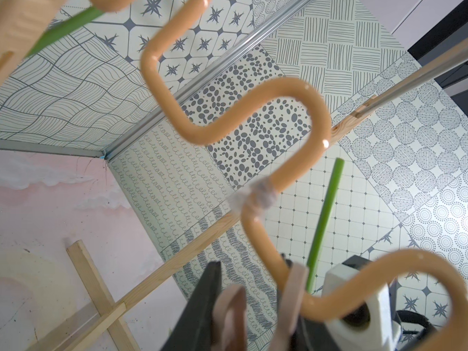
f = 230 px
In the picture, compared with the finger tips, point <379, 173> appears higher.
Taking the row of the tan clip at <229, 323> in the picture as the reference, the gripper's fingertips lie above it.
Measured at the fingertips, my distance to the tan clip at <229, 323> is 2.8 centimetres.
